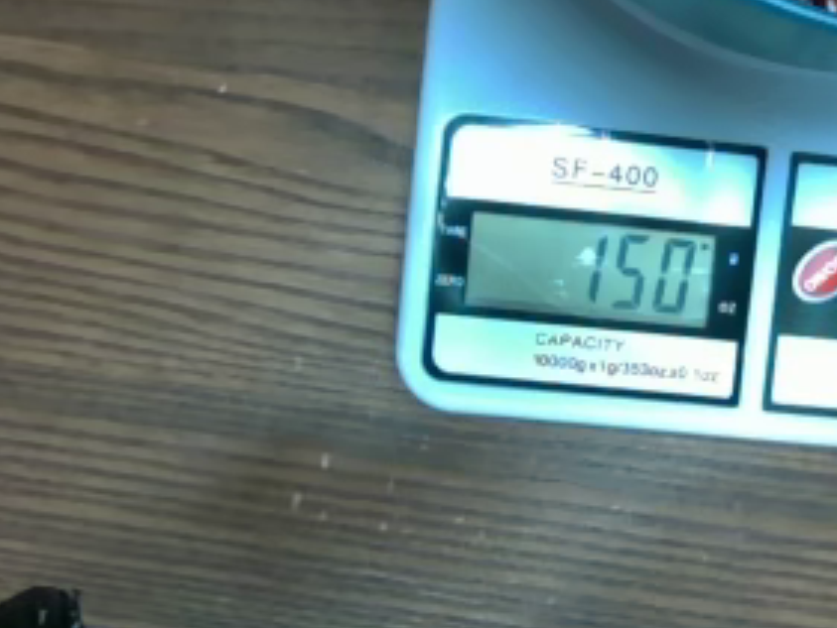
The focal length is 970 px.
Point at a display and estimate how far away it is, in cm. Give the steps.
Location: (603, 272)
Opposite edges: (470, 258), (710, 282)
Apparent span = sqrt((710 - 470)^2 + (282 - 258)^2) = 241 px
Real span ≈ 5.1 cm
Depth = focal length * real span / apparent span = 970 * 5.1 / 241 = 20.5 cm
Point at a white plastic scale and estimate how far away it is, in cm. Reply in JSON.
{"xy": [749, 248], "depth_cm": 20.7}
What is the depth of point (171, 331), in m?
0.217
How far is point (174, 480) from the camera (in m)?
0.215
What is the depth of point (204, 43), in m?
0.221
